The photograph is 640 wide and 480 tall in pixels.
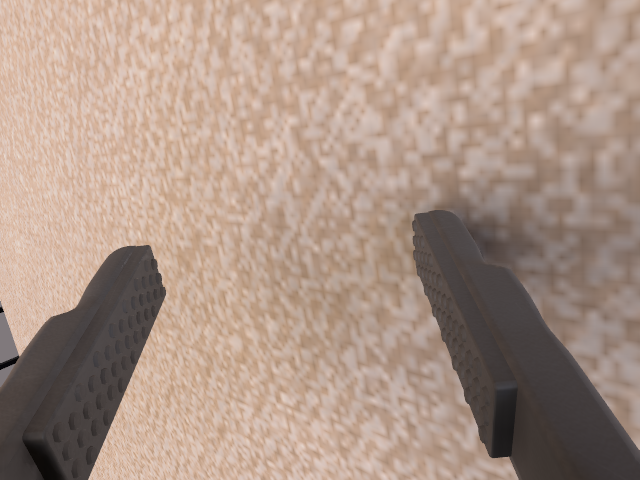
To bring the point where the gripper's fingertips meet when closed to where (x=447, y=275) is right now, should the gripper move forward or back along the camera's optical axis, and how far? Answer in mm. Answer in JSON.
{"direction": "back", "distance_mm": 35}

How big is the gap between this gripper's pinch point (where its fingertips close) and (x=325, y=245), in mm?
33

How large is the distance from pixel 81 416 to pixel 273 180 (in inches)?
4.09

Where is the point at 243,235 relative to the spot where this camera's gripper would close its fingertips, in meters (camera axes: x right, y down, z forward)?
(-0.020, -0.003, 0.060)

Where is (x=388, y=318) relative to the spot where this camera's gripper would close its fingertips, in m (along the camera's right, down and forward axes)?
(0.030, 0.023, 0.022)

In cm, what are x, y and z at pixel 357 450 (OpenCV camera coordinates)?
(1.4, 7.8, 18.7)

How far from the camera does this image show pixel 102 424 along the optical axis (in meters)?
0.093

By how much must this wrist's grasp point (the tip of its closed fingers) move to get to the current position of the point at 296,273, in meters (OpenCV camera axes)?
(0.001, 0.010, 0.045)

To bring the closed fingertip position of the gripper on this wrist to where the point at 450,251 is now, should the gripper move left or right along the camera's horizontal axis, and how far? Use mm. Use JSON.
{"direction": "right", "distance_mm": 36}

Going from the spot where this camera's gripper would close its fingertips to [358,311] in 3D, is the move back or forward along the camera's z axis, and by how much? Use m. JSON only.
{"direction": "forward", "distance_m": 0.030}

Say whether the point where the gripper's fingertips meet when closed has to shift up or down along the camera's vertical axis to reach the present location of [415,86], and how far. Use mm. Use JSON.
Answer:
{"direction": "up", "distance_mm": 40}

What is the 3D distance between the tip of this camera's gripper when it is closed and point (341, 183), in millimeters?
31

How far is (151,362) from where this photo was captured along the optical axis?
0.953ft

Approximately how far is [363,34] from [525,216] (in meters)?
0.062

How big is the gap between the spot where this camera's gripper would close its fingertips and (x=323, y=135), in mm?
39

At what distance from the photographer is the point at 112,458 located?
1.308 feet

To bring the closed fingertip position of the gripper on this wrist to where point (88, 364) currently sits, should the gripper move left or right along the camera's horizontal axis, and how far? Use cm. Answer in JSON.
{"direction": "left", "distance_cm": 3.2}

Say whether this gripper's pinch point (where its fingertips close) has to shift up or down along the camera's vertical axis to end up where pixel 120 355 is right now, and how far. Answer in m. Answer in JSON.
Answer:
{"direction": "down", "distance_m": 0.022}

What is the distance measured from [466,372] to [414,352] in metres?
0.068

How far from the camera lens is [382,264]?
15.2 centimetres
